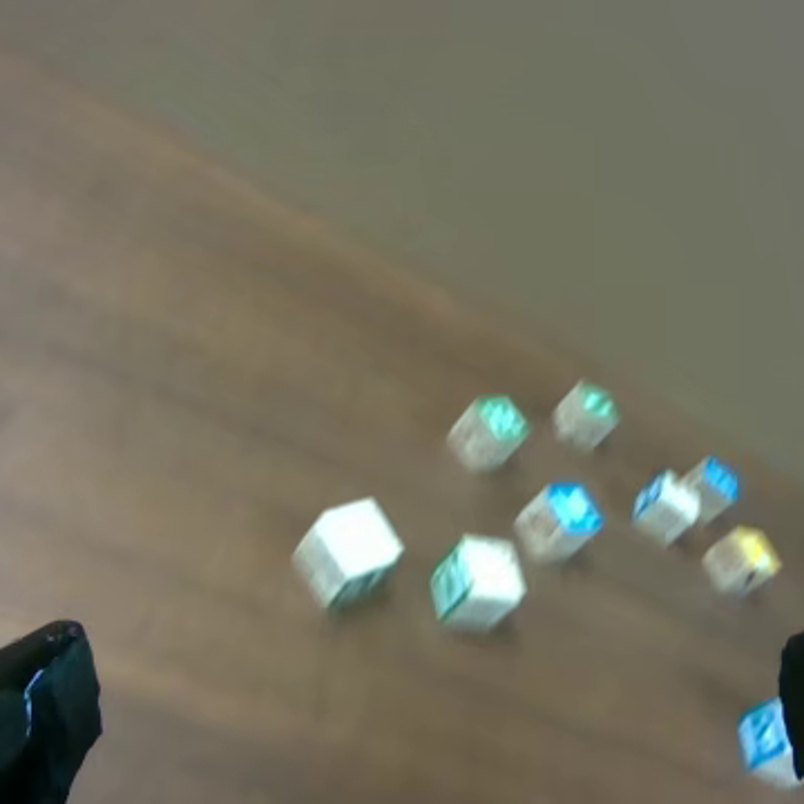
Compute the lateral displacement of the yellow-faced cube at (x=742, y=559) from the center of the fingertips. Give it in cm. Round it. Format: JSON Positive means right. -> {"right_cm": 19}
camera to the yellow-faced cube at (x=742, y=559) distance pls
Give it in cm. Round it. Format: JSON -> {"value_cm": 49}
